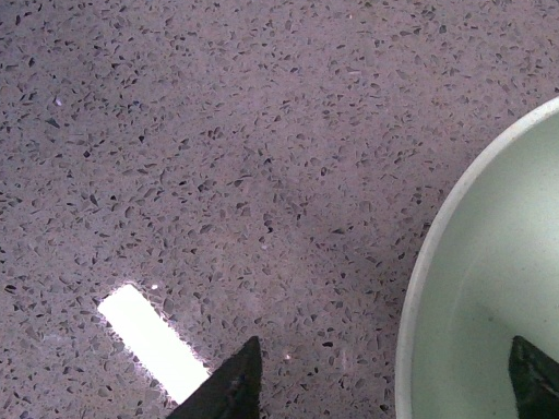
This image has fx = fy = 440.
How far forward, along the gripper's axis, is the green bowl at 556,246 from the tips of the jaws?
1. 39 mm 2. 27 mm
1.
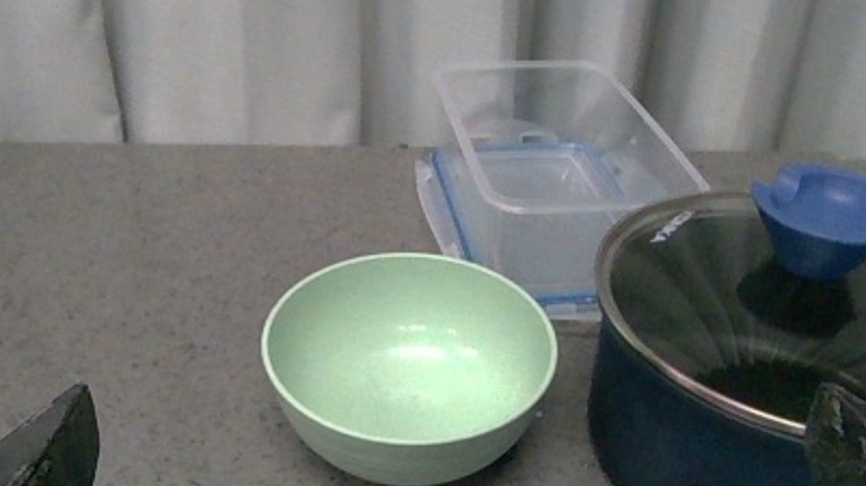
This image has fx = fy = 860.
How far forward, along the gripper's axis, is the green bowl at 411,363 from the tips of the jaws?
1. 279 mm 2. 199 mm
1.
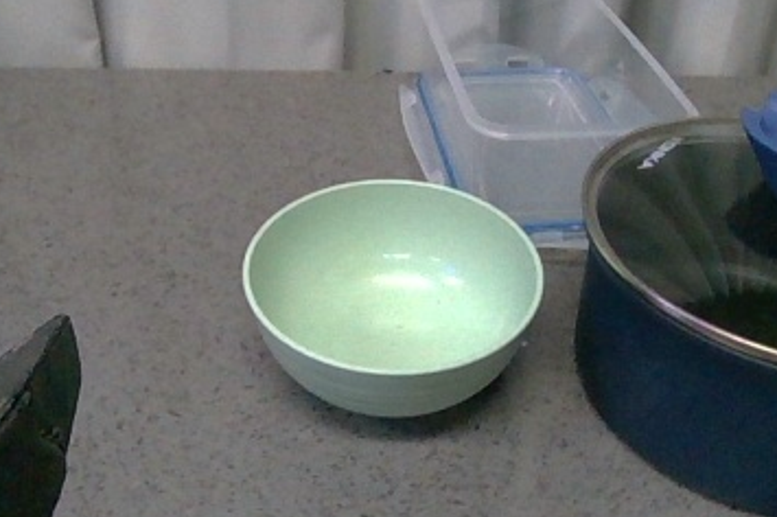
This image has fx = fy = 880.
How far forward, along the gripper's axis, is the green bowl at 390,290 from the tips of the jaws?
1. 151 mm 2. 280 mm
2.
